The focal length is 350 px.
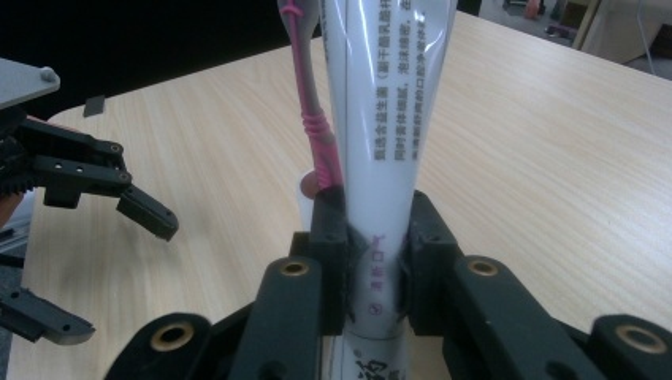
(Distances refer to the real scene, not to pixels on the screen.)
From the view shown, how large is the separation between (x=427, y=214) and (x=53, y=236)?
30.1 centimetres

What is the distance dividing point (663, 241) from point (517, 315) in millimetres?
242

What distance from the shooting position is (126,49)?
0.490 metres

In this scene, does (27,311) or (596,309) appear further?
(596,309)

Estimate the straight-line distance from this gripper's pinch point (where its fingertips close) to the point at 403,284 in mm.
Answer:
32

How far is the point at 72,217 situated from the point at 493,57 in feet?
1.531

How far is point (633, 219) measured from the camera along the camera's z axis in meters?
0.233

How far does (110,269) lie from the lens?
0.239m

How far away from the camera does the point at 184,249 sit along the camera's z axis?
24.5 centimetres

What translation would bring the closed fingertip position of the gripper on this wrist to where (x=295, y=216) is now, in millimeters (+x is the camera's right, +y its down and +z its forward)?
(-38, 11, 146)

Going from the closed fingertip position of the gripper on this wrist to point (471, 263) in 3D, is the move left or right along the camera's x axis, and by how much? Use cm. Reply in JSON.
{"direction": "right", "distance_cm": 2.0}

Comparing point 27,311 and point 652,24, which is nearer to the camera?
point 27,311

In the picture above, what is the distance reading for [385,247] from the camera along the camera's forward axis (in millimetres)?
84

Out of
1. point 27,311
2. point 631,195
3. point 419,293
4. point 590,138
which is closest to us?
point 419,293

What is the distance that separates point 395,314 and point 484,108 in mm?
310

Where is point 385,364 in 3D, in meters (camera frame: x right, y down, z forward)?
(0.013, 0.043, 0.084)

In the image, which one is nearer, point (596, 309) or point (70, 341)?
point (70, 341)

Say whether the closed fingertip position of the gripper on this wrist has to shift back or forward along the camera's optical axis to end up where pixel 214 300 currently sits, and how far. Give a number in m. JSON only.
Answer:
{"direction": "forward", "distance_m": 0.102}

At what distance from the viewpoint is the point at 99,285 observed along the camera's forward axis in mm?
230

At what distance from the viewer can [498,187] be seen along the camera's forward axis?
262 millimetres

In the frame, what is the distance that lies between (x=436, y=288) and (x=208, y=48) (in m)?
0.561

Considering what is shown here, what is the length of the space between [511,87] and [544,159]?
0.389 feet

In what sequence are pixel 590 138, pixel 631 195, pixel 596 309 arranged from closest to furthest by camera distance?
pixel 596 309 < pixel 631 195 < pixel 590 138

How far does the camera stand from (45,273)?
0.241 m

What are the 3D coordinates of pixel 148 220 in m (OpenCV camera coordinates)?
(-0.119, 0.019, 0.219)

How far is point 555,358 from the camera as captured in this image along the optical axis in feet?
0.158

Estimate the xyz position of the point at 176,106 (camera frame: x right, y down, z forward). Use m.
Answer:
(-0.178, -0.095, 0.387)
